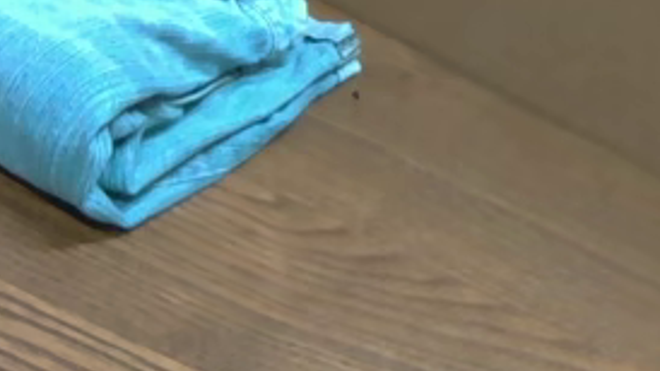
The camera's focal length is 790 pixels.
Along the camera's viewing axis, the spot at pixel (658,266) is 48.8 centimeters out.
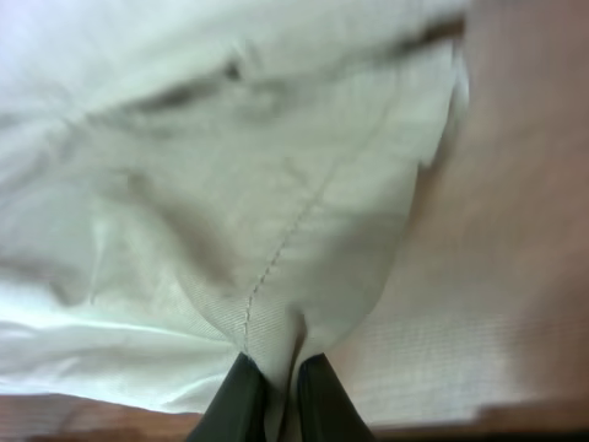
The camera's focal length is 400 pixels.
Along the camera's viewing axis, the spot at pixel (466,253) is 28.4 centimeters out.
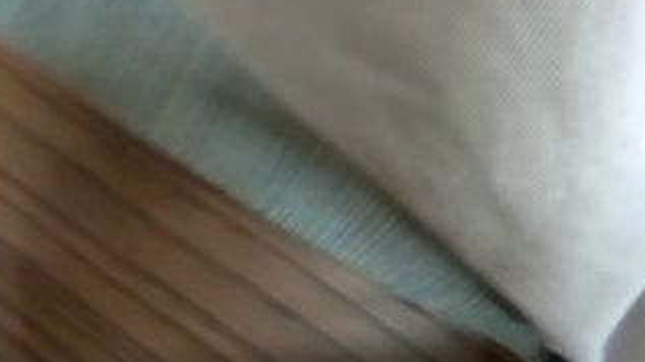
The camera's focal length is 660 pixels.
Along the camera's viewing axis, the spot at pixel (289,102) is 11.8 centimeters out.
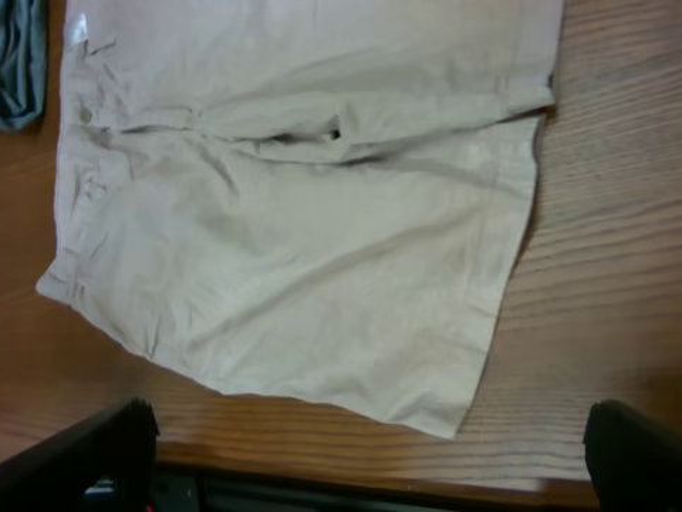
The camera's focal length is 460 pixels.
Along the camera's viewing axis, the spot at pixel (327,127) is 39.2 centimeters out.
